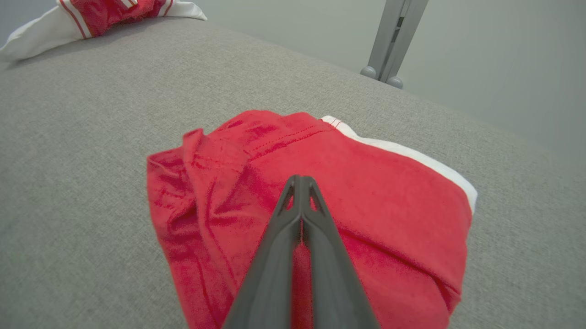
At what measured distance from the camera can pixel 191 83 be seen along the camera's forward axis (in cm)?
26.1

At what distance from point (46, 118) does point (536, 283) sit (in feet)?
1.486

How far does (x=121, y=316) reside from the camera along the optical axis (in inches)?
5.04

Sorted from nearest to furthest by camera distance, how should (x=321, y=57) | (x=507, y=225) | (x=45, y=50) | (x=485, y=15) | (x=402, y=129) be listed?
(x=507, y=225) < (x=402, y=129) < (x=45, y=50) < (x=485, y=15) < (x=321, y=57)

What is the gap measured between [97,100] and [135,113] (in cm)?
5.7

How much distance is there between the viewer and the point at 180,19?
41.3 cm

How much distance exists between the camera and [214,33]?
365mm

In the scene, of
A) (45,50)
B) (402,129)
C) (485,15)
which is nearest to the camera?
(402,129)

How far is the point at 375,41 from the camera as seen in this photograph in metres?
0.526

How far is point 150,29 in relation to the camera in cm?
36.3

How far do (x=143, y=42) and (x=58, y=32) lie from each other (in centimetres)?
11.8

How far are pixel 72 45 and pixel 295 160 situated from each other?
42.9 centimetres

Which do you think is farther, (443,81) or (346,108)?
(443,81)

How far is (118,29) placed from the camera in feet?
1.192

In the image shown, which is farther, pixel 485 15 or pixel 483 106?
pixel 483 106

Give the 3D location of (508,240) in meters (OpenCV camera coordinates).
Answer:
(0.162, 0.058, 0.163)

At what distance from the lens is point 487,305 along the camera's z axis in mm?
135

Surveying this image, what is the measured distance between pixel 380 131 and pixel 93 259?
0.838ft

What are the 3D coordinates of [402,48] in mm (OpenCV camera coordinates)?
(251, -263, 510)

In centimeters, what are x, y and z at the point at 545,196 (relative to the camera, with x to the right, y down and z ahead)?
(22.8, 3.0, 19.3)

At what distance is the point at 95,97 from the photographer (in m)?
0.244

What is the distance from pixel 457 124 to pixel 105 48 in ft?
1.568

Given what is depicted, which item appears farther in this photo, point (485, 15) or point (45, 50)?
point (485, 15)
